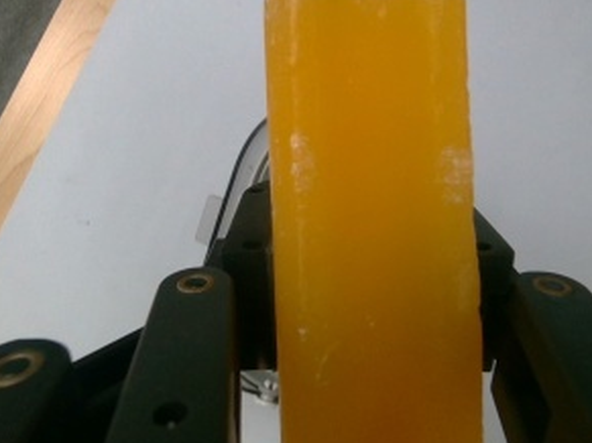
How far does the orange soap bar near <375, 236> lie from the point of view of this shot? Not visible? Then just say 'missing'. 7.4 centimetres.
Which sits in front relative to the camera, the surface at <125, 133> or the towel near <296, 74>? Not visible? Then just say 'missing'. missing
